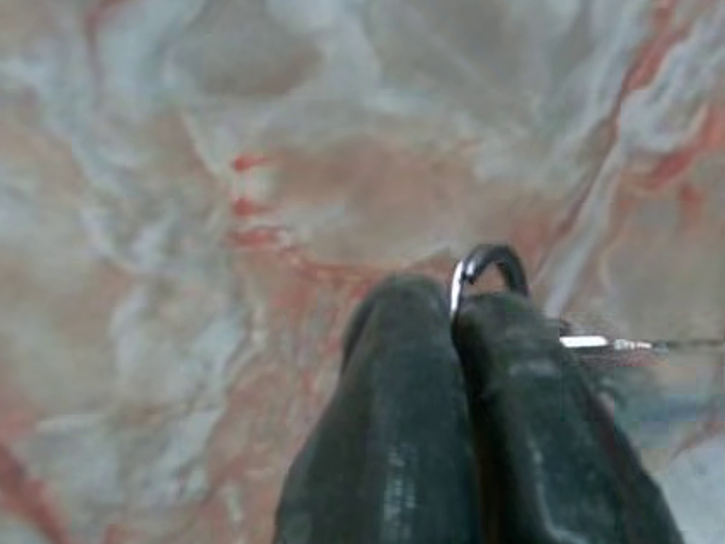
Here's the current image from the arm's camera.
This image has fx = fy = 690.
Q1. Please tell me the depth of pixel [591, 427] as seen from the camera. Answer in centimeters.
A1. I'd say 6.2 cm.

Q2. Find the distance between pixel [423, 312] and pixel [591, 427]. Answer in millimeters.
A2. 24 mm

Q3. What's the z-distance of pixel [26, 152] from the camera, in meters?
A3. Roughly 0.285 m from the viewpoint.

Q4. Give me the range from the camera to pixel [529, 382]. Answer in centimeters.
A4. The camera is 6.7 cm from pixel [529, 382].

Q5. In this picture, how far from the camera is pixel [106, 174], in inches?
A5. The camera is 11.9 in from pixel [106, 174].

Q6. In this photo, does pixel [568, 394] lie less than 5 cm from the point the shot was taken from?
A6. No

